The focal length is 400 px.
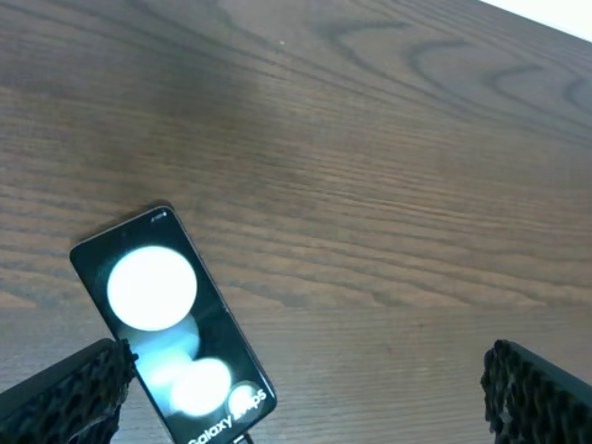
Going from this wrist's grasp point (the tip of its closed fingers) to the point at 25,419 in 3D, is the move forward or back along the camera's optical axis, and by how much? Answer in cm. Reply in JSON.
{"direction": "back", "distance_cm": 2.7}

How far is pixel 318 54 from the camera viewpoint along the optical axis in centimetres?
36.2

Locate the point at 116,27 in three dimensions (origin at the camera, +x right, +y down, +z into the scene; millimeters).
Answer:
(-134, -145, 301)

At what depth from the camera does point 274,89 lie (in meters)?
0.339

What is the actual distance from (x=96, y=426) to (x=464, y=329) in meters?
0.339

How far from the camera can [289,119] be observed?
13.34 inches

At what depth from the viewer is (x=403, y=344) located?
0.335 metres

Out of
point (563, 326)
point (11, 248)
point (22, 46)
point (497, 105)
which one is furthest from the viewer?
point (497, 105)

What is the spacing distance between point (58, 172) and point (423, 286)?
29.8 centimetres

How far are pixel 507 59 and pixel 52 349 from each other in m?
0.523

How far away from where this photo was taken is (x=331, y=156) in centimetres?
34.6

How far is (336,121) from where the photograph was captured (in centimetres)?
35.5

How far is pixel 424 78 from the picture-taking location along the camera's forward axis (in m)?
0.405

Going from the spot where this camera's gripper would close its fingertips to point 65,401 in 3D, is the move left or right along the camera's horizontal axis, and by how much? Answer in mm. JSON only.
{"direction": "left", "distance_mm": 47}

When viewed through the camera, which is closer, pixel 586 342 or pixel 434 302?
pixel 434 302

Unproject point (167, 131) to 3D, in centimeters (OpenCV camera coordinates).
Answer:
(-9.5, -6.7, 29.9)

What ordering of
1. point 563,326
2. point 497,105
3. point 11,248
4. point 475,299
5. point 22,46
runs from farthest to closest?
point 497,105
point 563,326
point 475,299
point 22,46
point 11,248

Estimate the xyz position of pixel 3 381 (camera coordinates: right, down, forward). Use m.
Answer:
(-0.170, 0.093, 0.236)

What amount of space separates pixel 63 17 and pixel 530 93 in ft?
1.565

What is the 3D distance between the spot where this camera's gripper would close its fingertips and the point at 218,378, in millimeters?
198

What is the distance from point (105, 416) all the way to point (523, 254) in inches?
16.55

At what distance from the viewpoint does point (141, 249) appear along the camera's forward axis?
0.270 meters

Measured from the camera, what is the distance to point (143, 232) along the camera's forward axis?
0.894ft

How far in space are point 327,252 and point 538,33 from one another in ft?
1.366

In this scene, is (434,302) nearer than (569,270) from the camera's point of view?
Yes

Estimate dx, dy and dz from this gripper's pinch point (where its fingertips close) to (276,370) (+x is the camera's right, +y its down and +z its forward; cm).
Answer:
(-1.6, 7.5, 19.8)

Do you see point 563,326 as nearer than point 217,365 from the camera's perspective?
No
